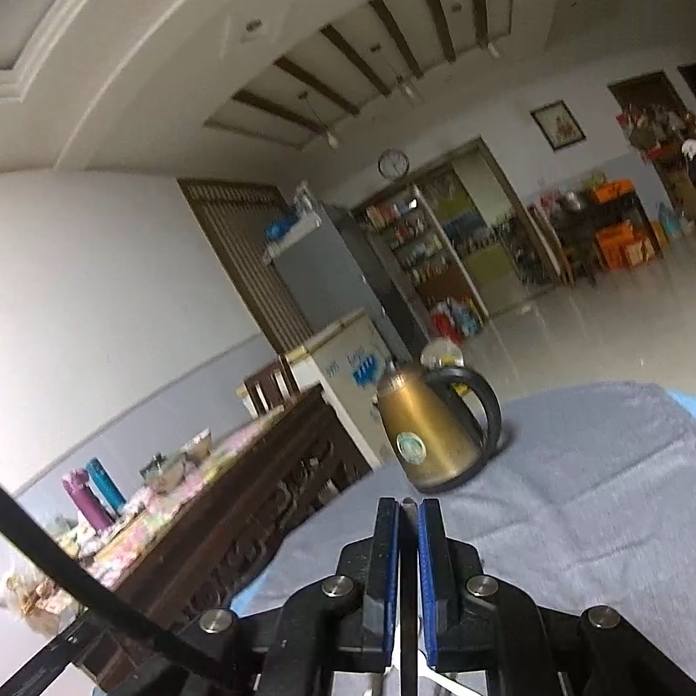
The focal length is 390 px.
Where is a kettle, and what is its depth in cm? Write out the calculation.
Pixel: (437, 438)
Endpoints: (425, 368), (463, 482)
Span in the image = sqrt((463 - 425)^2 + (482 - 368)^2) = 120 px
True span: about 19.6 cm
Depth = focal length * true span / span in the image = 390 * 19.6 / 120 = 63.7 cm
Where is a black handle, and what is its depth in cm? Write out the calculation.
Pixel: (440, 378)
Endpoints: (445, 365), (497, 441)
Span in the image = sqrt((497 - 445)^2 + (441 - 365)^2) = 92 px
True span: about 15.1 cm
Depth = focal length * true span / span in the image = 390 * 15.1 / 92 = 64.0 cm
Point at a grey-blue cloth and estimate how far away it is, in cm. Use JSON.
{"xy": [611, 499], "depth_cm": 42.0}
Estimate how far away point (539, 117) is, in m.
3.445
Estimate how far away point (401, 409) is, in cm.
62.8
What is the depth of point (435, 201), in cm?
439.5
